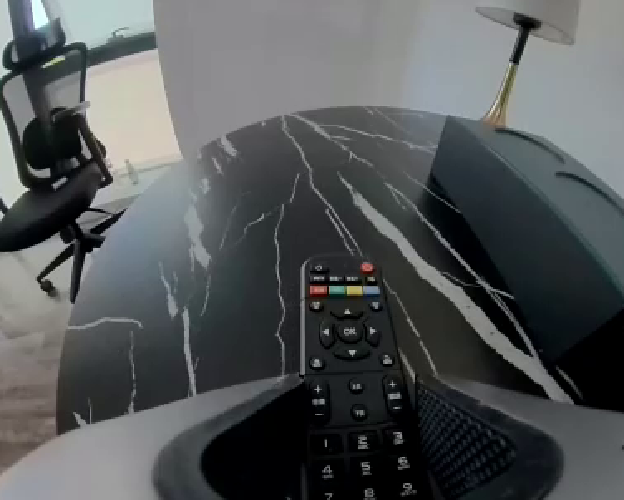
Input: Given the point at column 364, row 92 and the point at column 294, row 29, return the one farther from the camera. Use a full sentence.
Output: Looking at the point at column 364, row 92 and the point at column 294, row 29, the one further back is the point at column 364, row 92.
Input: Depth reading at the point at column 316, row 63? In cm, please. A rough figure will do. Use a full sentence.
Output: Looking through the camera, the point at column 316, row 63 is about 118 cm away.
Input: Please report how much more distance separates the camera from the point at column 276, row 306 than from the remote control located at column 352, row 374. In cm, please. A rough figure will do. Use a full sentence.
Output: The difference in camera distance, the point at column 276, row 306 minus the remote control located at column 352, row 374, is 5 cm.
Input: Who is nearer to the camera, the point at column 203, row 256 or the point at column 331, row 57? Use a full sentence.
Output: Weighing the point at column 203, row 256 against the point at column 331, row 57 for camera distance, the nearer is the point at column 203, row 256.
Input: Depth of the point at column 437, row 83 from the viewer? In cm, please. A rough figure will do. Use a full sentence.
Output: From the look of it, the point at column 437, row 83 is 74 cm from the camera.
